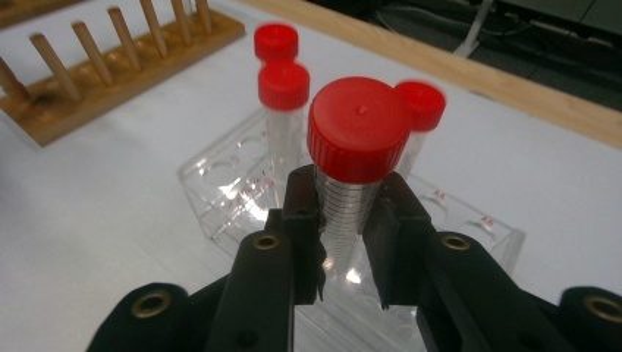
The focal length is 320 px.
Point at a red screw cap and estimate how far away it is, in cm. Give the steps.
Position in the image: (424, 97)
Endpoints: (415, 81), (433, 128)
Span in pixels = sqrt((433 - 415)^2 + (128 - 81)^2) = 50 px
Physical span ≈ 1.9 cm
Distance from the camera = focal length * physical span / span in pixels = 320 * 1.9 / 50 = 12.2 cm
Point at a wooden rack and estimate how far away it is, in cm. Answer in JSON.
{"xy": [50, 106], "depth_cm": 27.2}
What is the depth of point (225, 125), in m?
0.29
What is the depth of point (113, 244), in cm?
21.4
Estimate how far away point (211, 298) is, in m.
0.07
